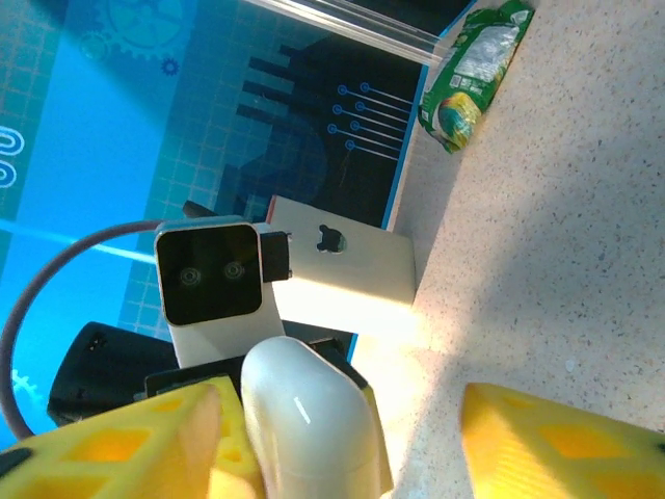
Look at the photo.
How far into the scene is the spot at pixel [386, 375], counting from the camera? Use a full sentence.
The estimated depth of the spot at pixel [386, 375] from the camera is 54.1 cm.
Guess how far the spot at pixel [547, 432] is from the lens. Use a full sentence.
From the viewpoint of this photo, the spot at pixel [547, 432] is 6.9 cm away.
Which one is more distant from the lens: the spot at pixel [456, 110] or the spot at pixel [264, 265]? Use a full sentence.
For the spot at pixel [456, 110] versus the spot at pixel [264, 265], the deeper object is the spot at pixel [456, 110].
What's the front-to-back distance from the spot at pixel [168, 277] to the spot at pixel [353, 116], relative to the camera? Use a full sentence.
Measured from the camera, the spot at pixel [353, 116] sits behind the spot at pixel [168, 277] by 59.0 cm.
How far from the spot at pixel [524, 355] is the spot at pixel [353, 116]? Use a full sentence.
The distance separating the spot at pixel [353, 116] and the spot at pixel [524, 355] is roughly 57.0 cm.
Between the spot at pixel [168, 277] and the spot at pixel [456, 110], how far is it? Use a full sentence.
Between the spot at pixel [456, 110] and the spot at pixel [168, 277], the distance is 40.5 cm.
So how far away from us is the spot at pixel [524, 355] in this picture? Use a full sentence.
The estimated depth of the spot at pixel [524, 355] from the camera is 30.0 cm.
